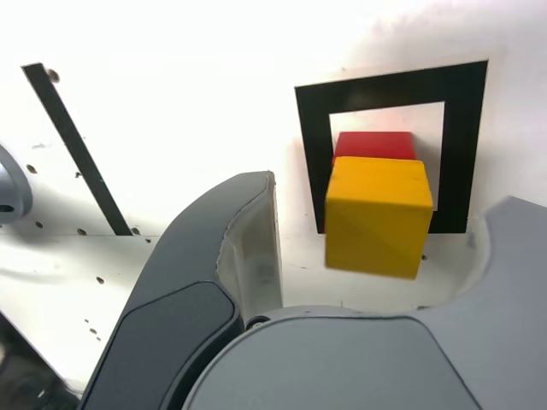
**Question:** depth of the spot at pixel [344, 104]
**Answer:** 19.1 cm

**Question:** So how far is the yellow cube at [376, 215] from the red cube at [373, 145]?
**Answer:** 5.8 cm

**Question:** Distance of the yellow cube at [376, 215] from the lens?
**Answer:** 13.7 cm

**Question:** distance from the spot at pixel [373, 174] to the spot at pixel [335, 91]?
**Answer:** 6.4 cm

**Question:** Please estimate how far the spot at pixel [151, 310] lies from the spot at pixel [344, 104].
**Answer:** 15.9 cm

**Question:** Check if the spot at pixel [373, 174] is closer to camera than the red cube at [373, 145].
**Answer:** yes

